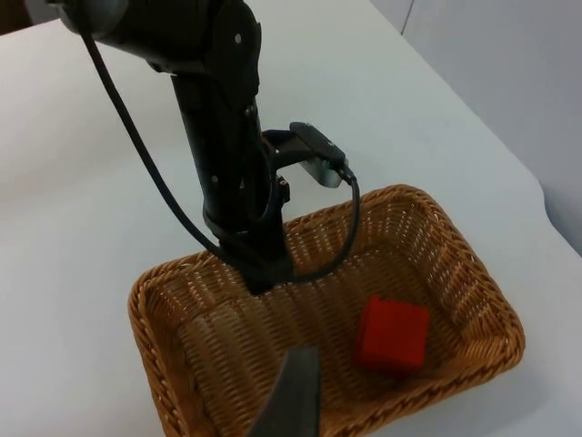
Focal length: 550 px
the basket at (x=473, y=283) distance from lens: 0.490m
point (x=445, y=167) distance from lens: 0.632m
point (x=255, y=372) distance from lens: 0.483m
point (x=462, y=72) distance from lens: 0.667m
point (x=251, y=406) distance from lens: 0.470m
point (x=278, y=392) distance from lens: 0.093m
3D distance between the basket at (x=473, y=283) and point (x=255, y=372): 0.206m
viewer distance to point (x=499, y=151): 0.651m
